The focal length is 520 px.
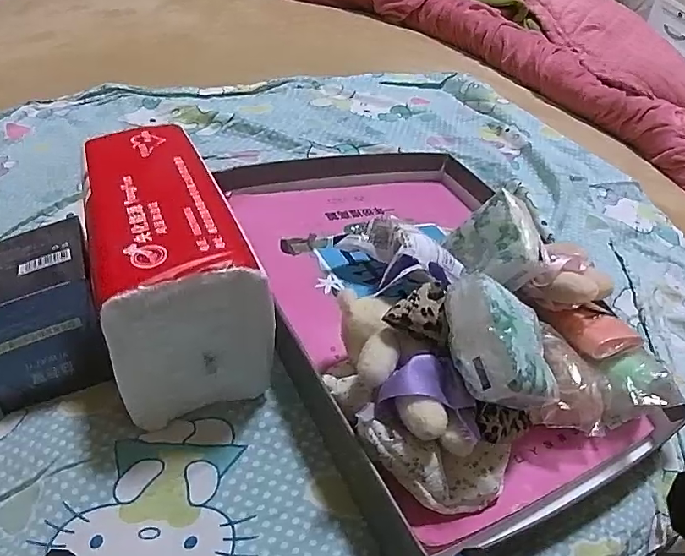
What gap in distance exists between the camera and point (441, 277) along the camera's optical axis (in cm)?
27.1

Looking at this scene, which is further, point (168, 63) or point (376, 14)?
point (376, 14)

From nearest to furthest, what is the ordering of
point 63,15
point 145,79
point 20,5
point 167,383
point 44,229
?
point 167,383 → point 44,229 → point 145,79 → point 63,15 → point 20,5

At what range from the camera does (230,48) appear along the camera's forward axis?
735 millimetres

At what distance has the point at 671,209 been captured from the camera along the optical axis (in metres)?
0.588

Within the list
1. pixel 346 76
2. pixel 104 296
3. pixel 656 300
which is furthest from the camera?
pixel 346 76

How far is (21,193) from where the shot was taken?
0.399 metres

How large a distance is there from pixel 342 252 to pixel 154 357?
0.583ft

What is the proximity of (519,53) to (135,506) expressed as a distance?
0.901m

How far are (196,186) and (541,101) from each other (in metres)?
0.714

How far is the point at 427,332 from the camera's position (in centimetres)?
23.3

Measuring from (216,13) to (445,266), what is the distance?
90.2 centimetres

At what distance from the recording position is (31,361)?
235 mm

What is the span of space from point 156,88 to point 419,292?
49.1cm

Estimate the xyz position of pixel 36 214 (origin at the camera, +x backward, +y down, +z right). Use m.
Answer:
(-0.377, -0.066, -0.246)

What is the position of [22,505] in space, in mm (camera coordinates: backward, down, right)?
(-197, 103, -154)

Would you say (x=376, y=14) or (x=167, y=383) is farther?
(x=376, y=14)

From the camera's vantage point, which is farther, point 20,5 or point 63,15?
point 20,5

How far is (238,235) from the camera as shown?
0.234 metres

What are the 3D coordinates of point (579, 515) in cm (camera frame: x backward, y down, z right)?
(-24.1, 11.9, 13.4)

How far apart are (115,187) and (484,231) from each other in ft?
0.702

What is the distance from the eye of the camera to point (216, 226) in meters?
0.236

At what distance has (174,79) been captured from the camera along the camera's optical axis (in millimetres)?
610
